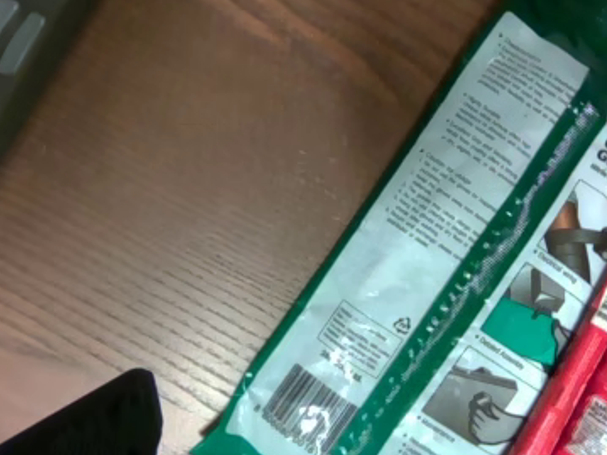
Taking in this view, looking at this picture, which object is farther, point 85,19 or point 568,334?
point 85,19

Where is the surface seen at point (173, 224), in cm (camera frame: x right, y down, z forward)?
(-6.2, -0.2, 27.9)

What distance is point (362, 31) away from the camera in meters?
0.265

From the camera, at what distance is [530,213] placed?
0.246 metres

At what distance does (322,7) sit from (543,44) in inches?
4.29

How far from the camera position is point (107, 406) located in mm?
88

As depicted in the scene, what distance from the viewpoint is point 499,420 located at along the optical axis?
0.253 metres

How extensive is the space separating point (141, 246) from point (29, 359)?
7.7 cm

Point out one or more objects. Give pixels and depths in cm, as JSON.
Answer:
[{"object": "long green-and-white glove packet", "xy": [497, 224], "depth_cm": 24.8}, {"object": "wooden table", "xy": [212, 156], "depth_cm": 27.6}]

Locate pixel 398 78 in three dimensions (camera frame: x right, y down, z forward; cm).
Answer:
(4.7, -7.4, 26.6)

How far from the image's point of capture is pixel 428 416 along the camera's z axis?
257 mm

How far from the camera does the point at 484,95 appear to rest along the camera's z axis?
249mm

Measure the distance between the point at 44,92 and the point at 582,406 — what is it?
296mm

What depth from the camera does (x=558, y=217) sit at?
0.244 meters

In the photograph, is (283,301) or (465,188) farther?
(283,301)

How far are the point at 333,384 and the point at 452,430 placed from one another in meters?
0.060

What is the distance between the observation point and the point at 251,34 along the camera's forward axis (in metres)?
0.269

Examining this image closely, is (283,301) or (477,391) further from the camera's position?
(283,301)
